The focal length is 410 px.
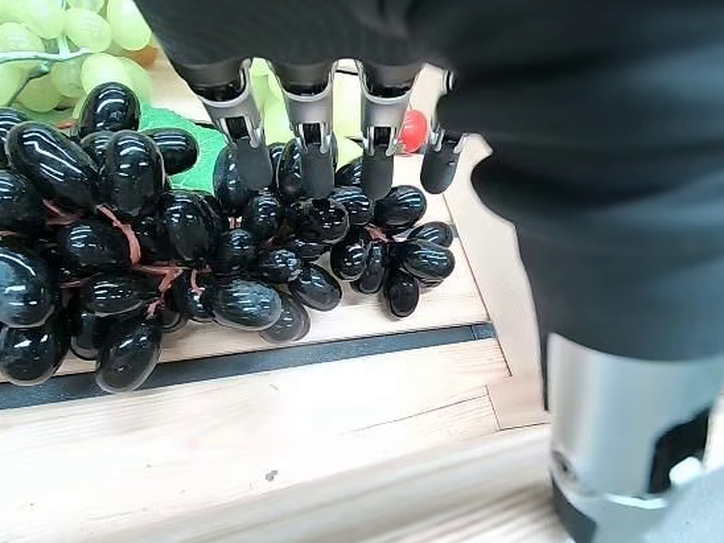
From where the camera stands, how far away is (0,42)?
190 mm

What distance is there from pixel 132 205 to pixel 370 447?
14.7 centimetres

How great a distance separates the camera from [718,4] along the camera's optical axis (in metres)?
0.040

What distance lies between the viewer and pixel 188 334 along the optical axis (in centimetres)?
19.7

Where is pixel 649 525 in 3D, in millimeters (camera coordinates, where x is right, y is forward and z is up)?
(56, 77, -50)

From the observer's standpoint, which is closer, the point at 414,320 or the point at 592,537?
the point at 592,537

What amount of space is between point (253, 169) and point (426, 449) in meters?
0.156

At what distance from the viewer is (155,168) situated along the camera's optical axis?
14.7 centimetres

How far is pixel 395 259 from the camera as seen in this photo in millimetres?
224

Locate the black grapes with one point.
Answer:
[130,262]

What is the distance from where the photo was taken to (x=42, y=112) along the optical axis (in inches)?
8.18

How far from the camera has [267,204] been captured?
0.182 m

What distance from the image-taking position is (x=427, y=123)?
32.3cm

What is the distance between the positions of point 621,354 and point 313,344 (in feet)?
0.559

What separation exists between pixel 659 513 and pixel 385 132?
0.446ft

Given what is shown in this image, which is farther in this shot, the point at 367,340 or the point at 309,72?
the point at 367,340

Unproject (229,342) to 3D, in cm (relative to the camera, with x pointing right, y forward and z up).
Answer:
(-6.5, 20.1, -3.5)

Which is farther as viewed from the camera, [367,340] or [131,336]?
[367,340]
